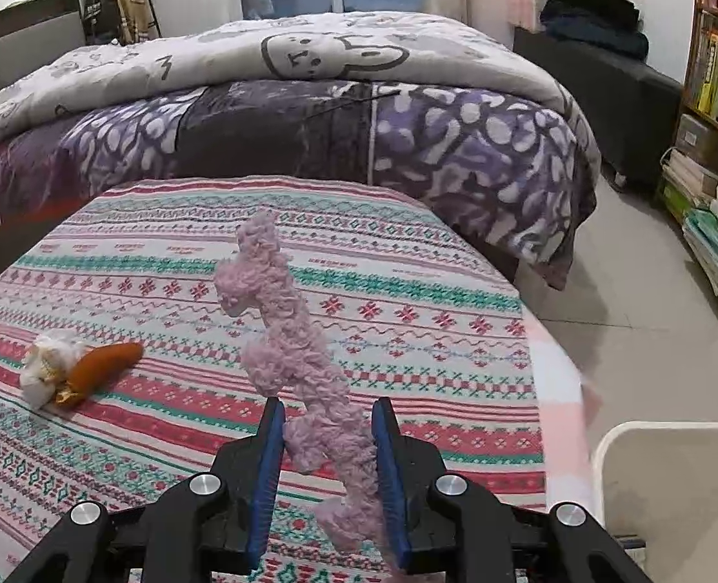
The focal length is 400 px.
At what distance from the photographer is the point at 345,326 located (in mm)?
290

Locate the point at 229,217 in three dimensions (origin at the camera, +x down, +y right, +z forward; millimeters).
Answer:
(-79, -133, 396)

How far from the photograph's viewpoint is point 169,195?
1.476 feet

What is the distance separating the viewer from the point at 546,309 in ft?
2.20

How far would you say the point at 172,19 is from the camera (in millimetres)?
1995

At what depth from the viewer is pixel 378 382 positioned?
255 mm

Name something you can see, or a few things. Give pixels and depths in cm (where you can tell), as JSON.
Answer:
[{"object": "patterned tablecloth", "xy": [209, 306]}, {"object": "tissue wad", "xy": [51, 365], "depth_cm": 22.8}, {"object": "fuzzy lilac yarn strip", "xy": [292, 362], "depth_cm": 12.3}, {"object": "white bin", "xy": [685, 543]}]

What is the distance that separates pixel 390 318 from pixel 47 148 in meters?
0.68

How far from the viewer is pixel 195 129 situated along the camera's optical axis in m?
0.47

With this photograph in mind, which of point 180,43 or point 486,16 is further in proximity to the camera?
point 486,16

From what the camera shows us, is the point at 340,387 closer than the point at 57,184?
Yes

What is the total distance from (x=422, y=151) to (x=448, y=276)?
191mm

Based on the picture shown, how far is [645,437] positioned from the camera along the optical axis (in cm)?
21.6

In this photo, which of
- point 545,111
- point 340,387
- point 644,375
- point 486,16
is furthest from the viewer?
point 486,16

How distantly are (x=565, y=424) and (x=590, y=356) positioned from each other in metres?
0.44

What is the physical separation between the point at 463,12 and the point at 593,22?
0.87 metres

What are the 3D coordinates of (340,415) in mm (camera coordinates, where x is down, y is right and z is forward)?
(37, -5, 116)

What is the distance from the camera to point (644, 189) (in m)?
0.98
